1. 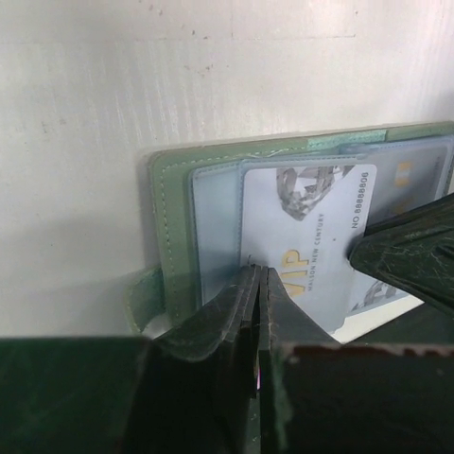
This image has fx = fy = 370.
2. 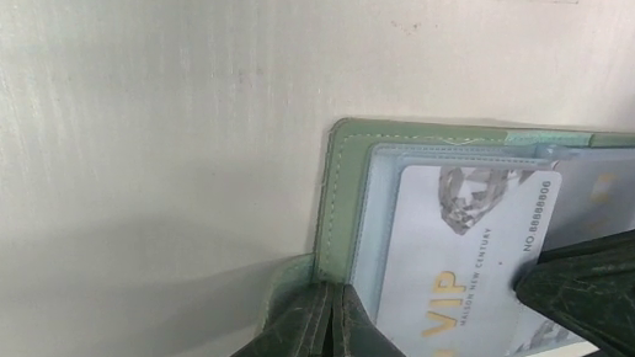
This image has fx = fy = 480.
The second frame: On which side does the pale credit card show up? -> right
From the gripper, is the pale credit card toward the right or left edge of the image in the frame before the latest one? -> right
